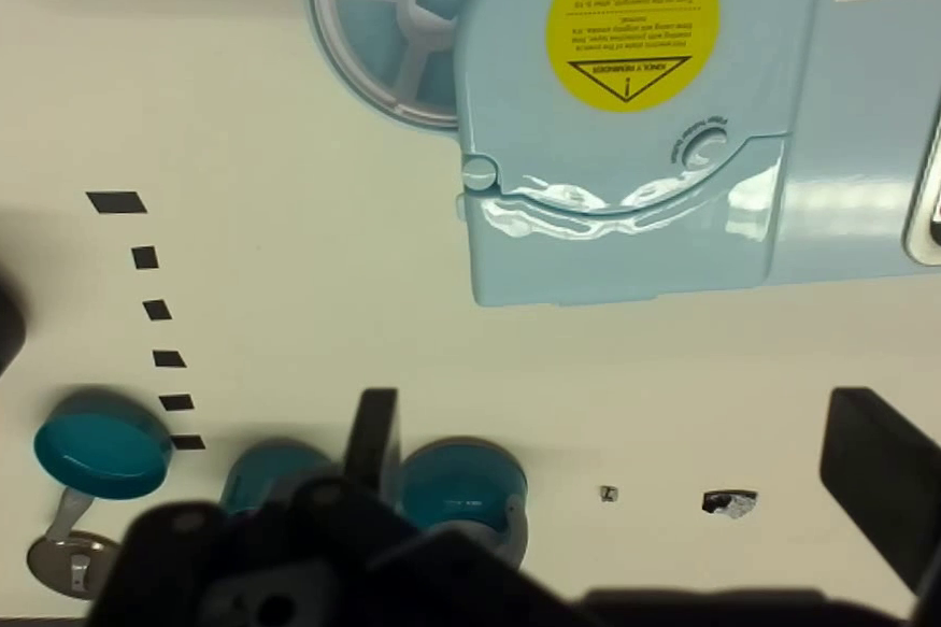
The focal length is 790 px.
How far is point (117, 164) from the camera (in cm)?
57.1
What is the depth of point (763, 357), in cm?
67.3
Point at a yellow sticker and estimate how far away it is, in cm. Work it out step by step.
Location: (633, 25)
Edge pixels: (546, 25), (718, 25)
Size in the image = 718 − 546 = 172 px
Physical size ≈ 6.5 cm
Distance = focal length × physical size ÷ size in the image = 790 × 6.5 ÷ 172 = 29.9 cm
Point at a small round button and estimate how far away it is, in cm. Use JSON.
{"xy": [708, 147], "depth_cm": 32.8}
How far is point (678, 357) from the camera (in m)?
0.67
